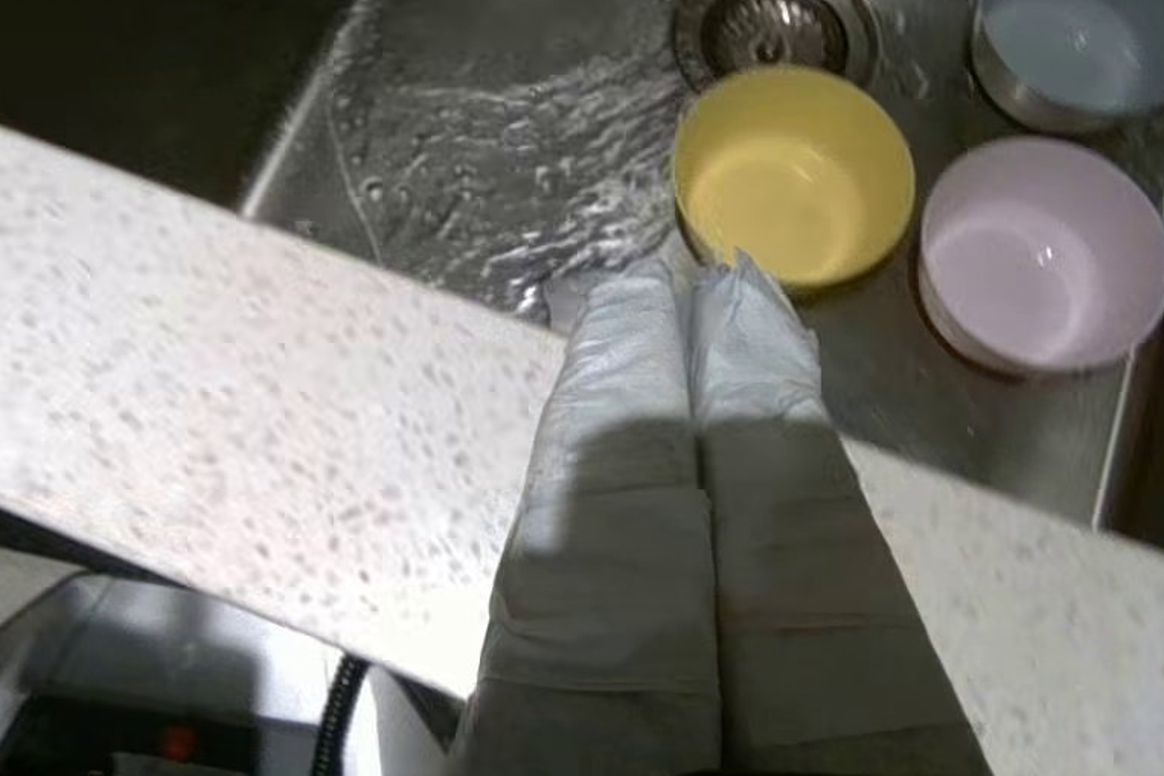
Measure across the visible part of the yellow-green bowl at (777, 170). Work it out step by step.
Actual size ≈ 12.3 cm
Opposite edges: (676, 129), (910, 224)
Size in the image = √((910 − 676)² + (224 − 129)²) = 253 px
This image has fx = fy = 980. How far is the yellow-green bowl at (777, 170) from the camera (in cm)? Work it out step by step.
Distance from the camera = focal length × actual size / size in the image = 980 × 12.3 / 253 = 47.6 cm
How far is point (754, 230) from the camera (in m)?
0.506
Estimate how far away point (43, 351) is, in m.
0.268
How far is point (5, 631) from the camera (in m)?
0.849
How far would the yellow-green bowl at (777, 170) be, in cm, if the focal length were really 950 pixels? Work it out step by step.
Distance from the camera = focal length × actual size / size in the image = 950 × 12.3 / 253 = 46.2 cm
